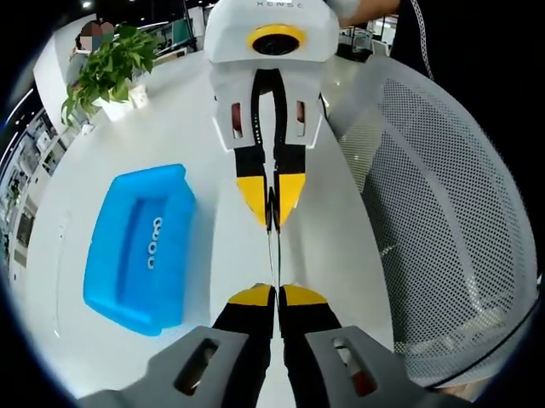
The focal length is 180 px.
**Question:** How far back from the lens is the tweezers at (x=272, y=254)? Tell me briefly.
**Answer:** The tweezers at (x=272, y=254) lies at roughly 6.7 inches from the camera.

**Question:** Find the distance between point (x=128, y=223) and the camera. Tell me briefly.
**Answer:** The distance between the lens and point (x=128, y=223) is 7.2 inches.

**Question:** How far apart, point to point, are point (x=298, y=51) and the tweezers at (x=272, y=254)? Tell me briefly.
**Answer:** A straight line from point (x=298, y=51) to the tweezers at (x=272, y=254) would be 6.6 inches long.

